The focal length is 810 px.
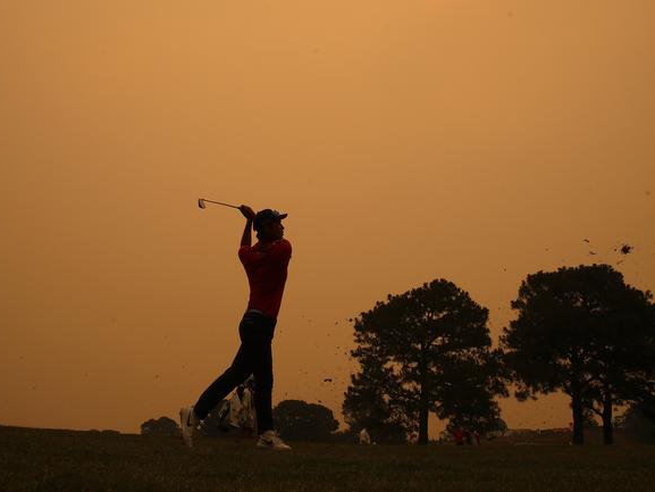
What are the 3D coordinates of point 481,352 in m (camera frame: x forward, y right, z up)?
(55.40, 10.63, -7.35)

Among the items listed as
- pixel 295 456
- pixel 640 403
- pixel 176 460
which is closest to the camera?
pixel 176 460

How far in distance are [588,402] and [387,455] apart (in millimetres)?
39527

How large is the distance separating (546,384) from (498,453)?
3554 cm

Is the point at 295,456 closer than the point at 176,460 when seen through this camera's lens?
No

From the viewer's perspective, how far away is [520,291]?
55229mm

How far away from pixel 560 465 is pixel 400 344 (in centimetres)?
4508

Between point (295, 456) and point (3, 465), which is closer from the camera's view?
point (3, 465)

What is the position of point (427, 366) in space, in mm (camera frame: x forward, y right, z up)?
(56112, 6962, -8390)

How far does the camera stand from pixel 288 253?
9.59 meters

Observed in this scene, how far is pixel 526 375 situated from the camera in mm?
51580

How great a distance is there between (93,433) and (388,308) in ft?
116

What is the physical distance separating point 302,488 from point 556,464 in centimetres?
641

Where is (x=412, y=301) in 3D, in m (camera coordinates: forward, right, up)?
(57.75, 6.11, -3.99)

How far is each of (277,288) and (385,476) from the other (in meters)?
2.49

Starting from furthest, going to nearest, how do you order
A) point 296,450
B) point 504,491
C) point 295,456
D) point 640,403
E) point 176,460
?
point 640,403
point 296,450
point 295,456
point 176,460
point 504,491

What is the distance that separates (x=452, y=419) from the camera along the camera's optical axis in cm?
5378

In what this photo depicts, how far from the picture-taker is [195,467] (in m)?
8.95

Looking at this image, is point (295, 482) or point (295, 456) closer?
point (295, 482)

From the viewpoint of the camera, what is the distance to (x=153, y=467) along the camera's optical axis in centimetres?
872

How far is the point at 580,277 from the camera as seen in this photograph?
52.9m

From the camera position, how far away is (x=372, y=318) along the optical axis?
58.5m

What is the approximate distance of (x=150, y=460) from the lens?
32.4 ft
